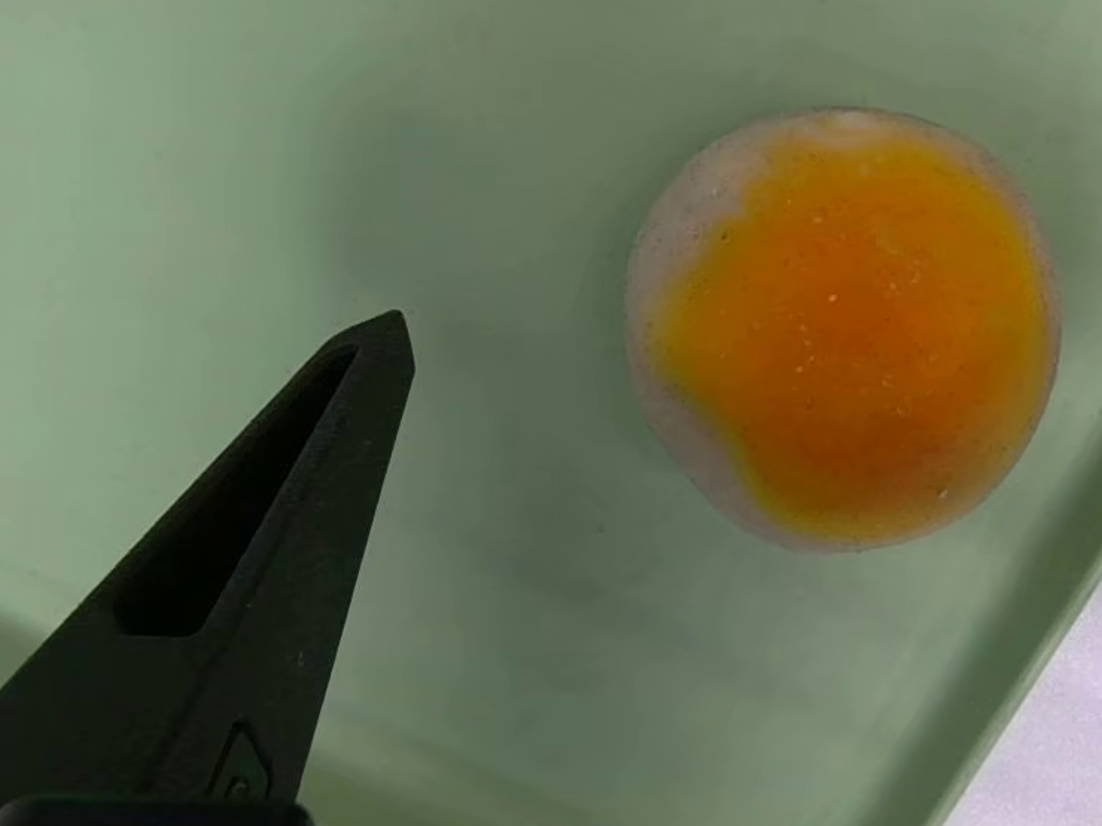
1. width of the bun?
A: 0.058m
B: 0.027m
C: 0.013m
A: 0.058m
